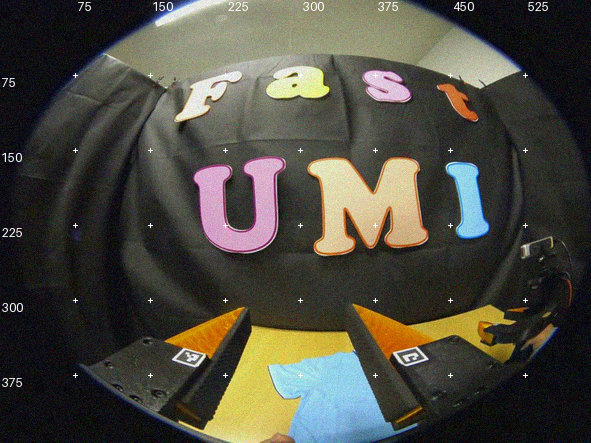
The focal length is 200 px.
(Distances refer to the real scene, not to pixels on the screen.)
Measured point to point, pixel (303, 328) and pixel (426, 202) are 0.586 metres apart.
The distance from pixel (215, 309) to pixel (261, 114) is 0.813 metres.
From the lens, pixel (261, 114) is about 0.611 metres away.
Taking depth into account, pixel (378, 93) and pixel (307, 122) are 0.350 metres apart.
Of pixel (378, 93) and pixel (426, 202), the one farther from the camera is pixel (378, 93).
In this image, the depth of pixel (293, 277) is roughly 0.537 metres.
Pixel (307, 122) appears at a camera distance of 0.575 metres.
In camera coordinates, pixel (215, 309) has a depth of 0.599 metres.
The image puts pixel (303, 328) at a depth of 0.552 metres.
